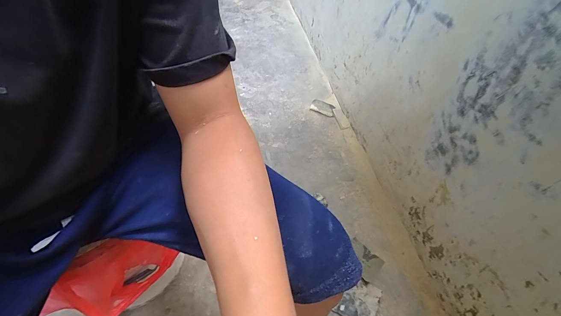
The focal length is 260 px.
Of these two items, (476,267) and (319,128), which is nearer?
(476,267)

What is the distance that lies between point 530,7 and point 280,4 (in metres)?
1.991

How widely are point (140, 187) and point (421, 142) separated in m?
0.697

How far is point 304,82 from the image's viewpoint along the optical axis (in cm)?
142.1

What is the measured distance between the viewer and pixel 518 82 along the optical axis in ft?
1.497

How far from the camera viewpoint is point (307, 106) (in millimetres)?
1279

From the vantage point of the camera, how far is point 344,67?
1203mm

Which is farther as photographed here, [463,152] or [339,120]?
[339,120]

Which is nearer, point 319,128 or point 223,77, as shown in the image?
point 223,77

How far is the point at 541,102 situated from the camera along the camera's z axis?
0.441m

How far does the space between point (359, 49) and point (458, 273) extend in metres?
0.829

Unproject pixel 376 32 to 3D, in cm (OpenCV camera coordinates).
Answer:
(33.3, -43.5, 91.9)

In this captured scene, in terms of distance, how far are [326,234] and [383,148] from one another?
74.9 cm

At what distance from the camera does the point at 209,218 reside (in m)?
0.214

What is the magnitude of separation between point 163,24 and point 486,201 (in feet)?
2.123

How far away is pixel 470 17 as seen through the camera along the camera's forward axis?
1.812 feet

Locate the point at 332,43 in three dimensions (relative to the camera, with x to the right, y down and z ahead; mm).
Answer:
(263, -582, 1341)

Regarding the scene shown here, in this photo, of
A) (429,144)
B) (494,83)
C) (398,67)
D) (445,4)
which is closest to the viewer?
(494,83)

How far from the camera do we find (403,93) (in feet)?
2.596

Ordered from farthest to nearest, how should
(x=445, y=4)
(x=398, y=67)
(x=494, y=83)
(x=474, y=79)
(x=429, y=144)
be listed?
1. (x=398, y=67)
2. (x=429, y=144)
3. (x=445, y=4)
4. (x=474, y=79)
5. (x=494, y=83)

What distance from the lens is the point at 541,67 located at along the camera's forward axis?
0.439 meters

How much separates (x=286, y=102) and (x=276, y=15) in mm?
1093

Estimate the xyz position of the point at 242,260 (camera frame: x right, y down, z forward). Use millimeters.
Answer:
(-27, 74, 190)
